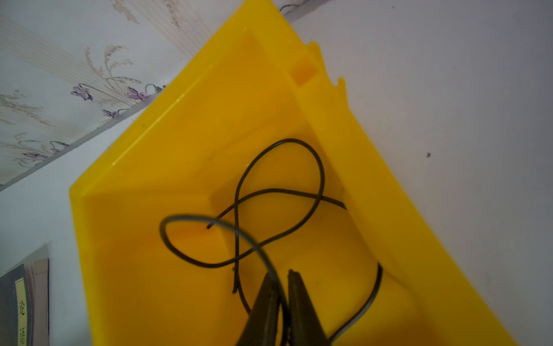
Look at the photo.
How deep is the yellow plastic bin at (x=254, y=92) relative to the fingertips, in the gripper's pointing direction in cm?
=> ~2.6 cm
What is the two-direction offset between the gripper axis and the yellow plastic bin in cm?
=> Left by 1.1 cm, up by 7.9 cm
